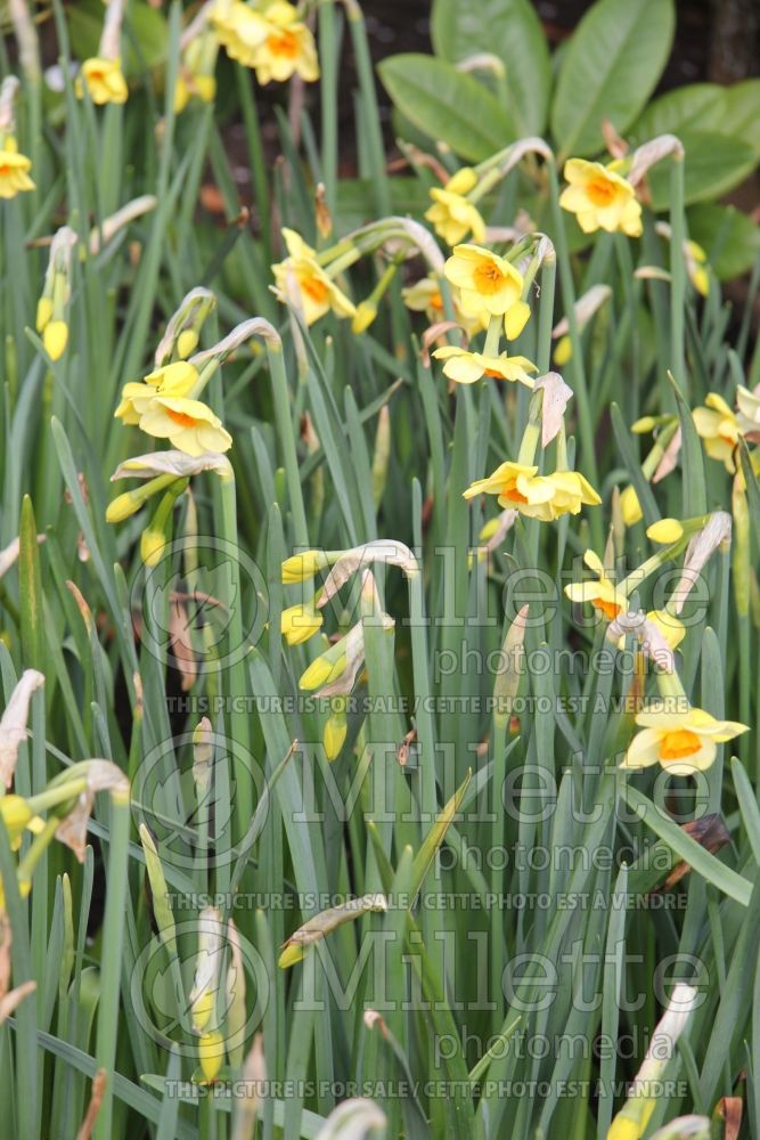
The photo places the broad glossy green leaf @ 447,105 at a depth of 101.9 centimetres.
The photo places the orange-centered flower @ 678,738 at a depth of 60.7 centimetres.
When pixel 642,919 and pixel 433,73 are compared by distance to the camera, the closer is pixel 642,919.
The distance between the camera and pixel 413,83 comes out to 101.9 centimetres.
From where the picture was taken, pixel 135,132 is about 106.3 centimetres away.
A string stretched from the orange-centered flower @ 678,738 to the broad glossy green leaf @ 447,105 would measure 52.1 centimetres.
